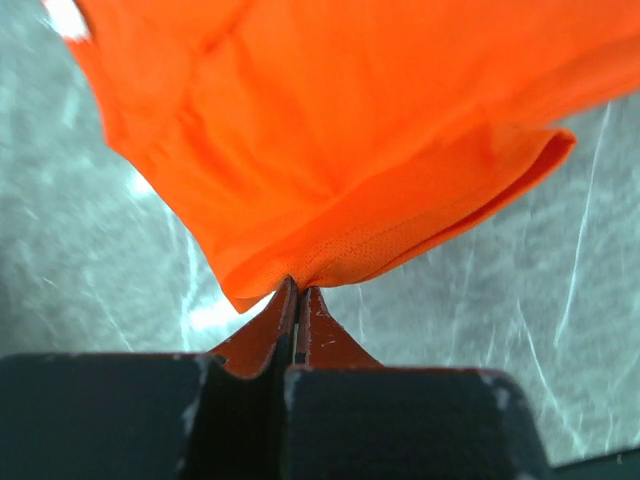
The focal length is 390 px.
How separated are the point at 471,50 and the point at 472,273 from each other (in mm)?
151

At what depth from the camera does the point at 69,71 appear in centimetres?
26.1

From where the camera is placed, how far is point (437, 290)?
0.287 meters

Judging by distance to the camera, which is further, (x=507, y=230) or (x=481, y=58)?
(x=507, y=230)

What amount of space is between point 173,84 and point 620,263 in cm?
33.9

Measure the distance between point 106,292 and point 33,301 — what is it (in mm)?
58

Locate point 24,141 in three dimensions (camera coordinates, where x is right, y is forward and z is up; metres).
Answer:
(-0.206, 0.271, 0.071)

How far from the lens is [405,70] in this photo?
0.836 ft

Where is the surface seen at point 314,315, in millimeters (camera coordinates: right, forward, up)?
(-1, 105, -20)

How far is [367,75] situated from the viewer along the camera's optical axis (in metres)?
0.256

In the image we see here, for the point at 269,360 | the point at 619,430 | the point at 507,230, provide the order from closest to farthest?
the point at 269,360 → the point at 507,230 → the point at 619,430

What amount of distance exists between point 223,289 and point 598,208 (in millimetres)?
272

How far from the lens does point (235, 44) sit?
0.252m

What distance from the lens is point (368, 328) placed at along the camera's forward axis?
0.294 meters

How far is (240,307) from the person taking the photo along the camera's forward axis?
0.928ft

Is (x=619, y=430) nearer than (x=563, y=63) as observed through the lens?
No

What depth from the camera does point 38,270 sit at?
289 millimetres
